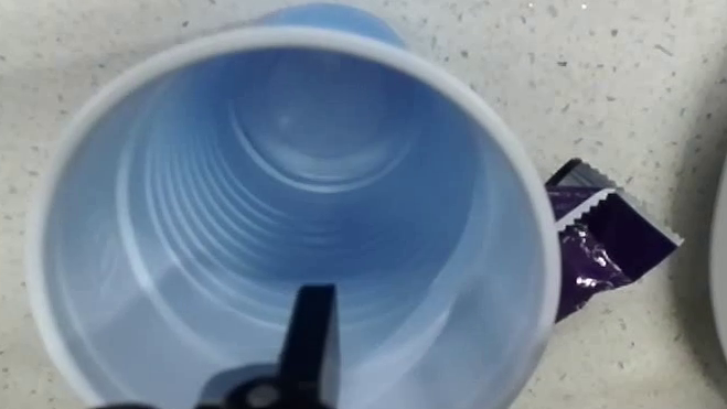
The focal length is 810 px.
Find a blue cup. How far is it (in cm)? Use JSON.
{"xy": [286, 161], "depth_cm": 25.2}
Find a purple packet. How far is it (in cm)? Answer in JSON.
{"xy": [613, 244], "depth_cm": 24.0}
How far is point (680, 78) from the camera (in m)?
0.248
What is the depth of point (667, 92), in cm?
25.0
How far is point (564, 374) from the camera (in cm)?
29.8
